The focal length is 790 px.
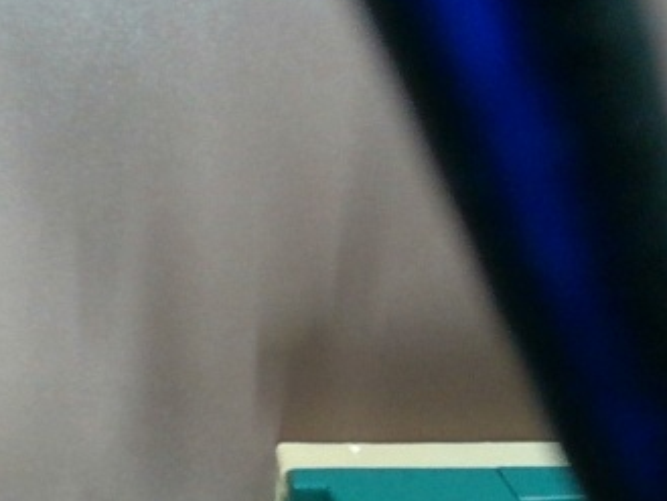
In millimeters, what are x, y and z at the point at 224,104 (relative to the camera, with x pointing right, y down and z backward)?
(-26, -34, -188)

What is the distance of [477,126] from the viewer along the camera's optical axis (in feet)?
0.646

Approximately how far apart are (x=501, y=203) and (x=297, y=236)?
0.051 metres

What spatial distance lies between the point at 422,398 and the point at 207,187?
0.254 feet

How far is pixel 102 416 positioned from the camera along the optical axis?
19.5cm

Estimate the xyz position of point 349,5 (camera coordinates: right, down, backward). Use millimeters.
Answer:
(3, -56, -189)

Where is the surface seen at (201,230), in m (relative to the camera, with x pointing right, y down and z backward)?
(-0.032, -0.005, -0.191)

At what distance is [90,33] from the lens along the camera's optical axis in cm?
18.1

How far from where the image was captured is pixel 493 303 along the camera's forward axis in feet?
0.673

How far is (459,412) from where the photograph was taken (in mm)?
208

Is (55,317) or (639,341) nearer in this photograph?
(55,317)

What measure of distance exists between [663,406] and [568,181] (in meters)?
0.063

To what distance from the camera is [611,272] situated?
0.682 ft

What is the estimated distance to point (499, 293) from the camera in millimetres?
205

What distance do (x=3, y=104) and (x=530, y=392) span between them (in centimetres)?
15.0

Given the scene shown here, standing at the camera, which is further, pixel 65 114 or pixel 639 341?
pixel 639 341

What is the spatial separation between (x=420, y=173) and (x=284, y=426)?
0.072 metres

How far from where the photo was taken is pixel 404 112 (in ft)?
0.638

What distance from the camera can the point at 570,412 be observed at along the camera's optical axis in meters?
0.212

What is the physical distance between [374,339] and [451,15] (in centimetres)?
7.9
